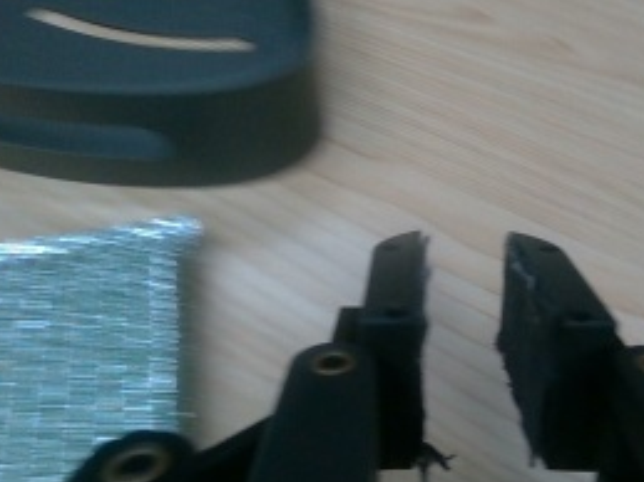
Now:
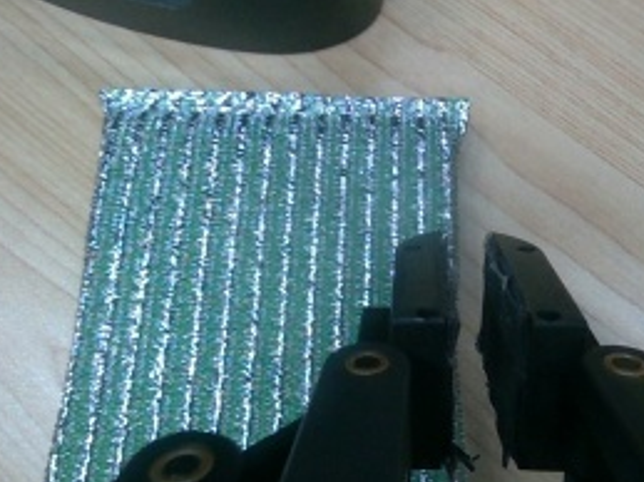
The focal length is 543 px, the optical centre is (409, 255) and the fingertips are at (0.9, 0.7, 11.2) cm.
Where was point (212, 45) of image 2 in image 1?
[184, 185]
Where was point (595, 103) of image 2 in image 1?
[522, 181]
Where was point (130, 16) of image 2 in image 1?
[107, 172]
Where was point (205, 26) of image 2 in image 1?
[176, 169]
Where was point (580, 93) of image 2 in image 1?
[507, 175]
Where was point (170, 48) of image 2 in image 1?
[145, 194]
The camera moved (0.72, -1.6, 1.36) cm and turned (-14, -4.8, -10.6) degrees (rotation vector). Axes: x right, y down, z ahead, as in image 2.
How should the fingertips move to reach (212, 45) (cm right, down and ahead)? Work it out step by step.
Same point in image 1: (184, 185)
Lens distortion: small
With the camera's turn undone = (184, 185) rotated by (14, 4.8, 10.6) degrees = (251, 9)
Shift in x = 251 - 212 = 39 px
Pixels from centre = 251 - 409 = -158 px
Depth = (focal length * move right - pixels from centre * move ahead) / shift = (543 * 0.72 - (-158) * 1.36) / 39 = (390.96 - (-214.88)) / 39 = 605.84 / 39 = 15.5 cm
Right of the camera = (x - centre x) * depth / focal length = (212 - 409) * 15.5 / 543 = -5.6 cm
Down from the camera = (y - centre y) * depth / focal length = (45 - 255) * 15.5 / 543 = -6.0 cm
From the fingertips = (right, down, depth) - fingertips = (-5.6, -6.0, 15.5) - (0.9, 0.7, 11.2) = (-6.5, -6.7, 4.3) cm
Between the fingers? no
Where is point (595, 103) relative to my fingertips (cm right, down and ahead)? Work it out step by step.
Same point in image 1: (522, 181)
Lens distortion: small
With the camera's turn undone = (522, 181) rotated by (14, 4.8, 10.6) degrees = (605, 65)
Shift in y = 65 - 103 = -38 px
Pixels from centre = 65 - 255 = -190 px
Depth = (focal length * move down - pixels from centre * move ahead) / shift = (543 * (-1.6) - (-190) * 1.36) / (-38) = (-868.8 - (-258.4)) / (-38) = -610.4 / (-38) = 16.1 cm
Right of the camera = (x - centre x) * depth / focal length = (595 - 409) * 16.1 / 543 = 5.5 cm
Down from the camera = (y - centre y) * depth / focal length = (103 - 255) * 16.1 / 543 = -4.5 cm
From the fingertips = (right, down, depth) - fingertips = (5.5, -4.5, 16.1) - (0.9, 0.7, 11.2) = (4.6, -5.2, 4.9) cm
Between the fingers? no
